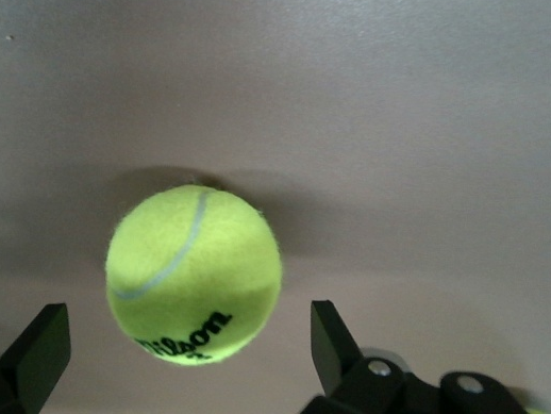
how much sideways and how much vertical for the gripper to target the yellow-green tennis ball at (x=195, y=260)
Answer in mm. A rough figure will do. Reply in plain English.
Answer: In the wrist camera view, aligning the jaws with the yellow-green tennis ball at (x=195, y=260) takes a move of 3 millimeters right and 28 millimeters up.
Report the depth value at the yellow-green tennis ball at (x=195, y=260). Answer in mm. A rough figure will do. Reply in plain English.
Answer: Measured from the camera, the yellow-green tennis ball at (x=195, y=260) is 141 millimeters away.
